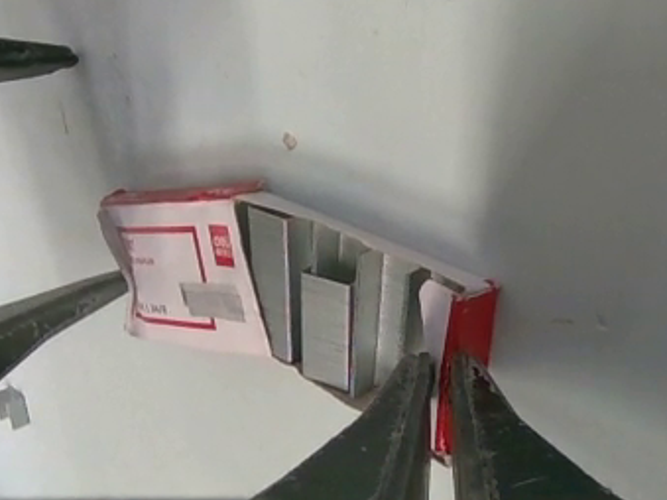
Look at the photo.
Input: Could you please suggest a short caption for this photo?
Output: Open box of metal strips between dark grippers
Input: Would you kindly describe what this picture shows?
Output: A small red and white cardboard box lies partly open on a pale surface, showing grey metal strips that look like staples, with dark pointed gripper tips at its red end and more dark tips at the left.
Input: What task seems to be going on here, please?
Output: Handling or opening a small box
